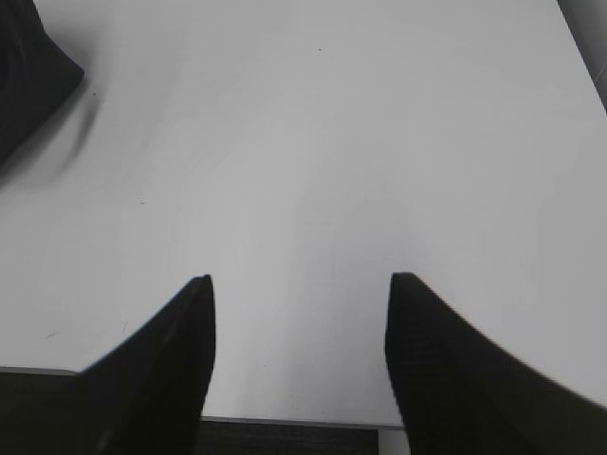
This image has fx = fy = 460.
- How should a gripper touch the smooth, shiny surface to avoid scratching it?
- Lightly, without dragging the fingertips
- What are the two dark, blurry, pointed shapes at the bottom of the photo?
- The gripper's fingers
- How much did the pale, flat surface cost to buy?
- Can't tell from the photo
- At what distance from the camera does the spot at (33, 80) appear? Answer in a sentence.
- The distance from the camera to the spot at (33, 80) comes out to 16.1 inches.
